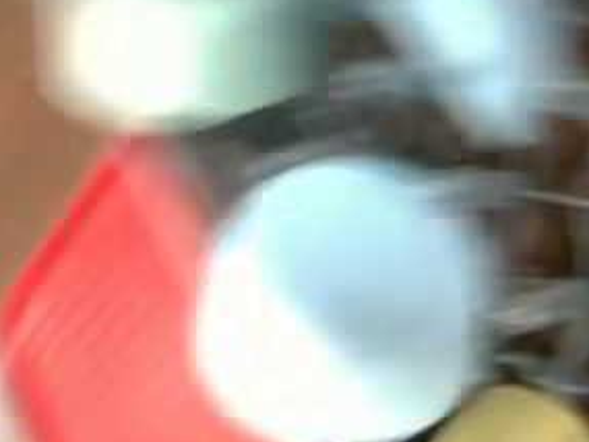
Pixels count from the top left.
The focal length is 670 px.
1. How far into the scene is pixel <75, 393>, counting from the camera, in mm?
546 mm
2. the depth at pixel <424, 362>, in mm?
223 mm
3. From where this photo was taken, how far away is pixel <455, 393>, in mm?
242 mm
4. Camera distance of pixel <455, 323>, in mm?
232 mm
